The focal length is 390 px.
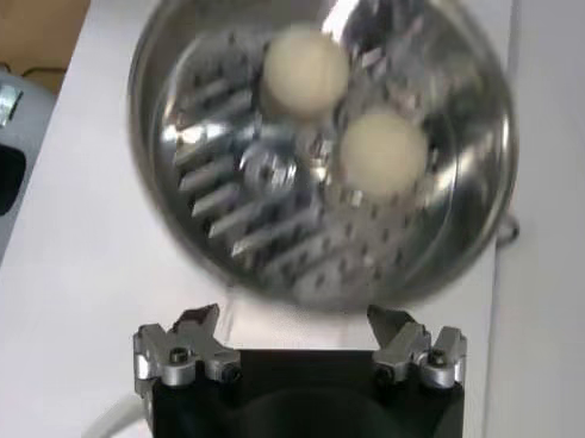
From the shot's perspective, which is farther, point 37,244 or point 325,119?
point 37,244

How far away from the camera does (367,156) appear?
0.328 m

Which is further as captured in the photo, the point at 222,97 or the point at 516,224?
the point at 516,224

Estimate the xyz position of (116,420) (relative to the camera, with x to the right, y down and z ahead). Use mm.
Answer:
(-191, 219, 411)

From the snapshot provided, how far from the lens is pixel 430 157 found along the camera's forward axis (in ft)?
1.212

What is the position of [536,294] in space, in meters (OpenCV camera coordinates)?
(0.329, 0.102, 0.537)

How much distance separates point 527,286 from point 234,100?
458 mm

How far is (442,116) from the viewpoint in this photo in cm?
36.6

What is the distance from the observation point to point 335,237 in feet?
1.123

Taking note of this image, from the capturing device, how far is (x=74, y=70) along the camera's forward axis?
475 mm

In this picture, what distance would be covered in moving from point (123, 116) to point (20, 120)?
665 millimetres

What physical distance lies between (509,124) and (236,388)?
0.946 ft

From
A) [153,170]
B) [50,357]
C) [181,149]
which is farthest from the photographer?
[50,357]

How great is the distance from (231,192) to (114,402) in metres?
0.276

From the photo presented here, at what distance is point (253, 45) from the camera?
36.3 centimetres

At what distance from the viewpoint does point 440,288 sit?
0.280m

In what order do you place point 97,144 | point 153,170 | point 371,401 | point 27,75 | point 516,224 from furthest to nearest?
1. point 27,75
2. point 516,224
3. point 97,144
4. point 153,170
5. point 371,401

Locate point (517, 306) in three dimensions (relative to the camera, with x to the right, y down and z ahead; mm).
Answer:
(298, 116, 527)

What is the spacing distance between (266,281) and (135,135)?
5.95 inches

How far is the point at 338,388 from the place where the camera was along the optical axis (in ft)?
0.464

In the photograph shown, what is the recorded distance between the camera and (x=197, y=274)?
45.6 centimetres

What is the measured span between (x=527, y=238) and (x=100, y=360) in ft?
1.859
